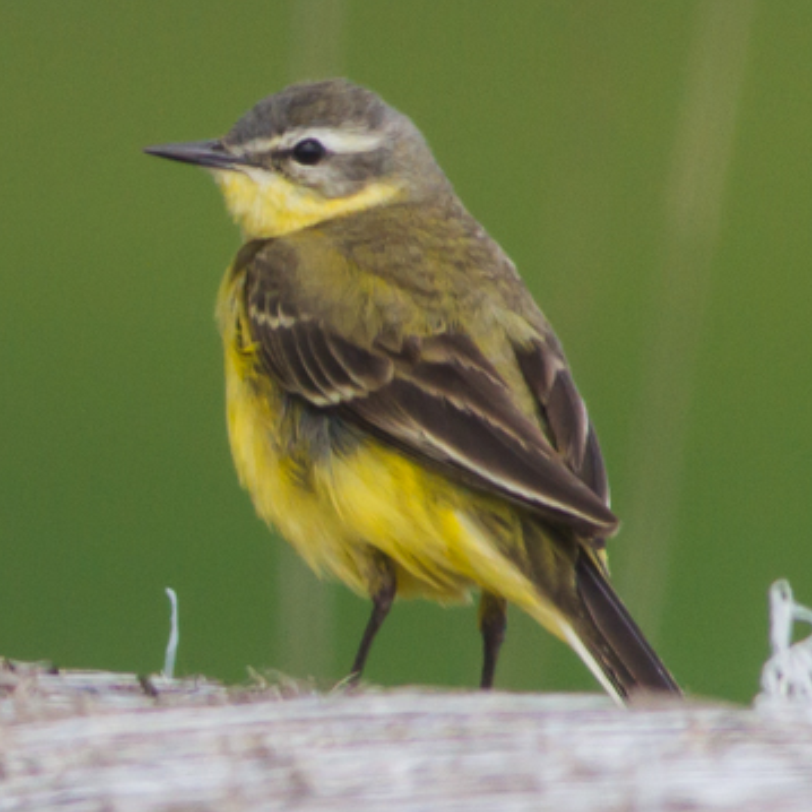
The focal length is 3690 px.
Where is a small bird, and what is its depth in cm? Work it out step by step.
Location: (406, 385)
Endpoints: (252, 109), (618, 697)
Span in pixels = sqrt((618 - 252)**2 + (697 - 109)**2) = 693 px
Physical span ~ 12.7 cm
Depth = focal length * physical span / span in pixels = 3690 * 12.7 / 693 = 67.6 cm
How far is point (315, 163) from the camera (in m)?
0.778
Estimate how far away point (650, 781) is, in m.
0.428
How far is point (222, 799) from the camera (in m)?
0.431
